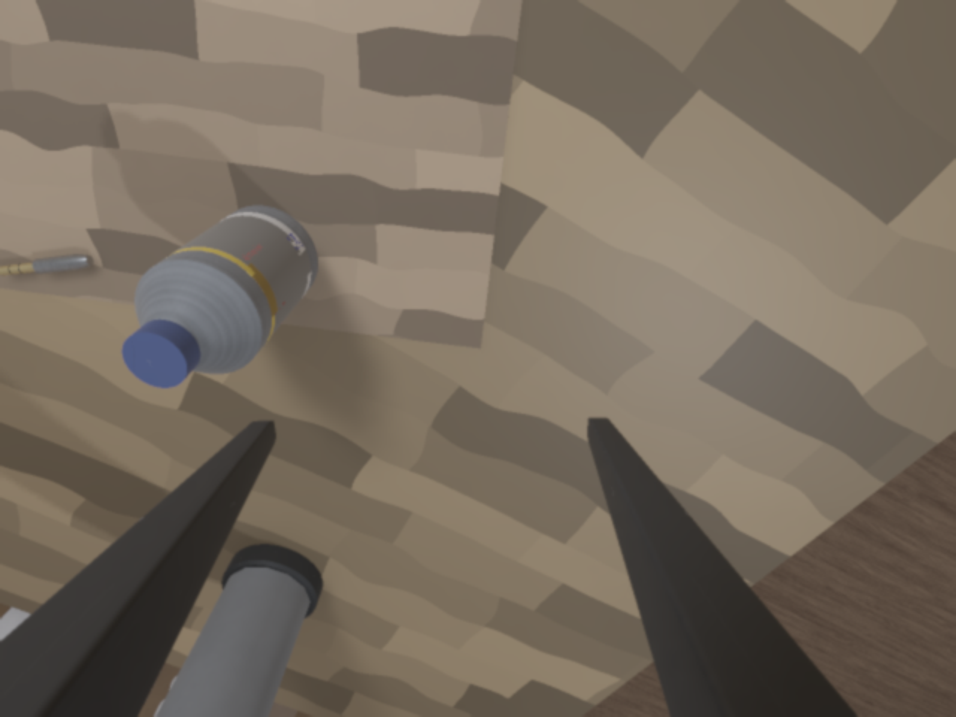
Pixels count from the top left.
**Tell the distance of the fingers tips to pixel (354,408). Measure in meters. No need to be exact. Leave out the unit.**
0.32

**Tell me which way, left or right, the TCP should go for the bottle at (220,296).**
left

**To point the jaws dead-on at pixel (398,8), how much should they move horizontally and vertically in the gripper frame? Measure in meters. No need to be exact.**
0.03 left / 0.11 up

